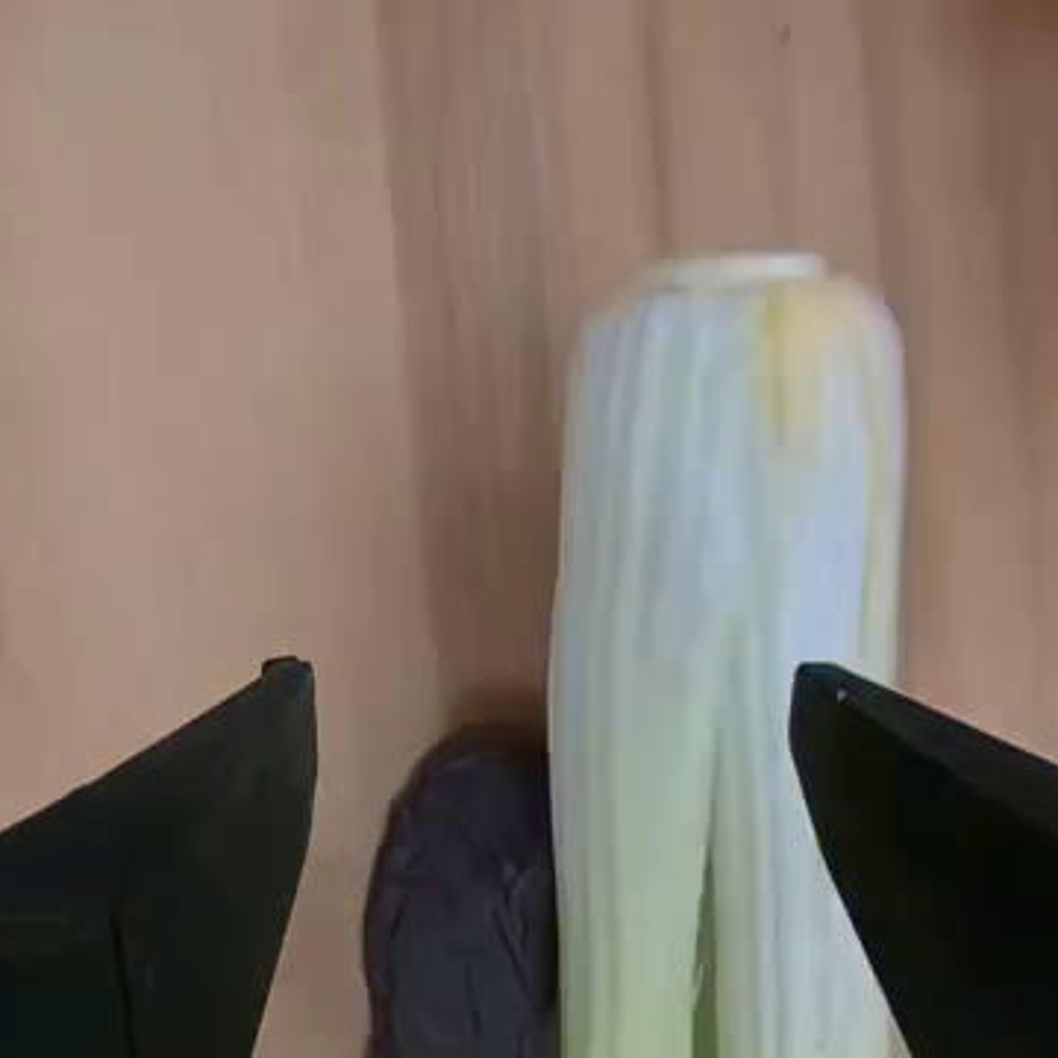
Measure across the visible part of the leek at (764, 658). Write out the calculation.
Actual span: about 5.3 cm
Edge pixels: (554, 654), (894, 661)
Span in the image = sqrt((894 - 554)^2 + (661 - 654)^2) = 340 px
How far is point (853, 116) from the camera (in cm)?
16.8
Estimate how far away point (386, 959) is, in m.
0.17
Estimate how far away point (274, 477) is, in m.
0.19
